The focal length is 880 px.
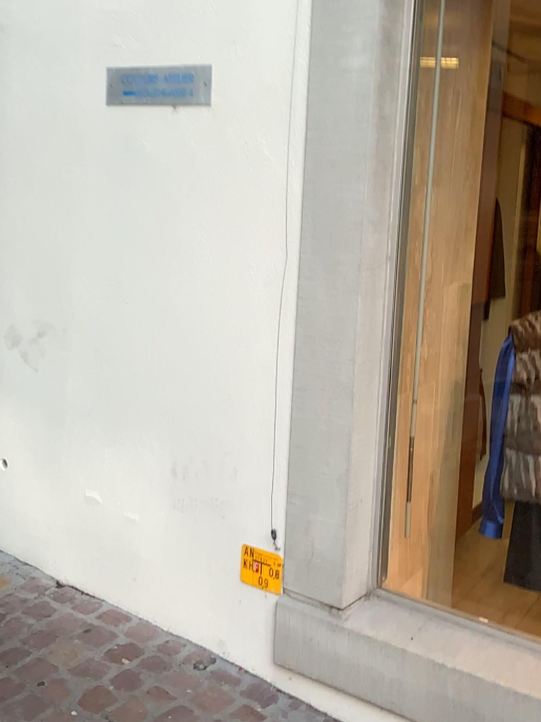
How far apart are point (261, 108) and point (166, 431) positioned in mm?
984

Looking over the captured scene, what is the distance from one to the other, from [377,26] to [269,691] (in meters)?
1.77

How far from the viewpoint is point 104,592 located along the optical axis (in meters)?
2.86

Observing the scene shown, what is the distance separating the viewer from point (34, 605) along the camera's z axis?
9.14ft

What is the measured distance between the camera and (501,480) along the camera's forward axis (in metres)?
2.66

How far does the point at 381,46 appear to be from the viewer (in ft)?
6.91

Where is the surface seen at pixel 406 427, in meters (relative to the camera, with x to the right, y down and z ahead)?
(0.40, 0.19, 2.57)

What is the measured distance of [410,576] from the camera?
2598mm

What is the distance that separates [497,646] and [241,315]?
42.0 inches

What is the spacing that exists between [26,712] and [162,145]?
5.07 feet

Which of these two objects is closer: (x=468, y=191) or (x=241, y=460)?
(x=241, y=460)

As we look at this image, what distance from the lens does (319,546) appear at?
2.35 metres

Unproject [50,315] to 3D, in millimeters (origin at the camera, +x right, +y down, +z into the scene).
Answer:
(-709, -148, 2872)

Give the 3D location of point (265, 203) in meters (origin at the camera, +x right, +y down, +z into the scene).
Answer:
(-0.01, -0.42, 2.34)

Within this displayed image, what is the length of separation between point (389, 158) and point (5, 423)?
1.65m

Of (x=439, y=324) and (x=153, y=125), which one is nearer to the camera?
(x=153, y=125)

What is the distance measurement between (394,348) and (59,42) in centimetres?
141

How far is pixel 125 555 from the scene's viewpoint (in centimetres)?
280

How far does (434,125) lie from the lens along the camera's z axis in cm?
251

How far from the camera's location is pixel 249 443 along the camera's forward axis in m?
2.48
